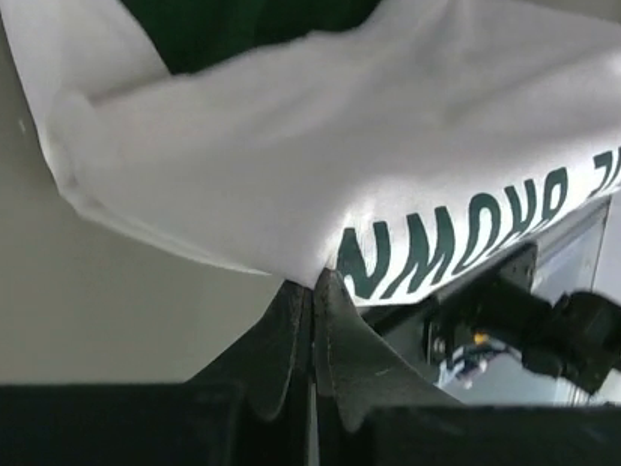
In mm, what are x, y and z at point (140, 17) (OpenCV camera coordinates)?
(-79, -101, 269)

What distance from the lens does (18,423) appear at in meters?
0.034

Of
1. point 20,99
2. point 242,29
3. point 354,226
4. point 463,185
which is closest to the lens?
point 354,226

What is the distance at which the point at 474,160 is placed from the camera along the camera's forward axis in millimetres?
179

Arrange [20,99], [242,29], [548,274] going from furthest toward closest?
[548,274], [242,29], [20,99]

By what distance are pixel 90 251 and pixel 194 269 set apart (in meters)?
0.069

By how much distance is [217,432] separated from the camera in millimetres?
35

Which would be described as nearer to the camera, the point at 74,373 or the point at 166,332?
the point at 74,373

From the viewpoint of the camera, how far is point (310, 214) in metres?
0.148

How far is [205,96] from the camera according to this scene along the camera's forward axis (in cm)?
27.4

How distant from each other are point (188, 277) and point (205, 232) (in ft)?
0.558

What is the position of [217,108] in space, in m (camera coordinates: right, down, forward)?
(-0.043, -0.058, 0.270)

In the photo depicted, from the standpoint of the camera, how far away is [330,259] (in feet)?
0.466

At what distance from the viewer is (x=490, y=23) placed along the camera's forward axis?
0.312 m

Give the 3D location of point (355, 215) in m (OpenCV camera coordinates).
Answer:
(0.011, -0.004, 0.149)

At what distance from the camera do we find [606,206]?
2.670 ft

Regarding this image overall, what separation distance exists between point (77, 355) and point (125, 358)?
31 mm

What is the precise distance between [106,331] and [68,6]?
0.171 m

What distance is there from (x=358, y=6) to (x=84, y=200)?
0.648 ft

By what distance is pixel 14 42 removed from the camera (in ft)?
0.787

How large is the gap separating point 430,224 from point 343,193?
0.090 feet

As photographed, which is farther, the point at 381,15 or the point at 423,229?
the point at 381,15

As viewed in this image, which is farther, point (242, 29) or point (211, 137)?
point (242, 29)
